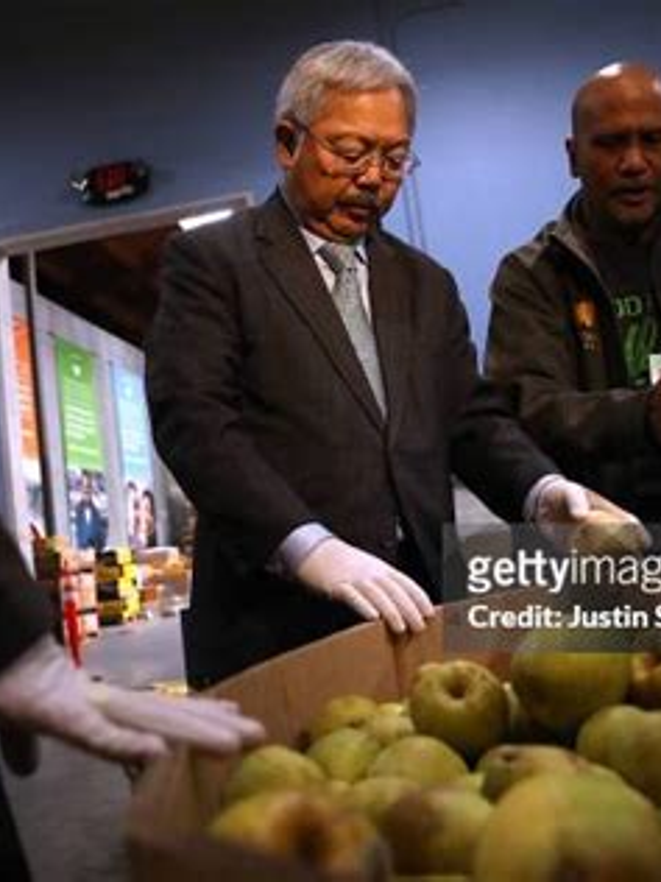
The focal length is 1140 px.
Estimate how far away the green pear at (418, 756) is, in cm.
80.9
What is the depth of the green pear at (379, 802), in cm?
71.8
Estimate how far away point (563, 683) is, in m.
0.887
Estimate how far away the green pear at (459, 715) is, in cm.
90.2
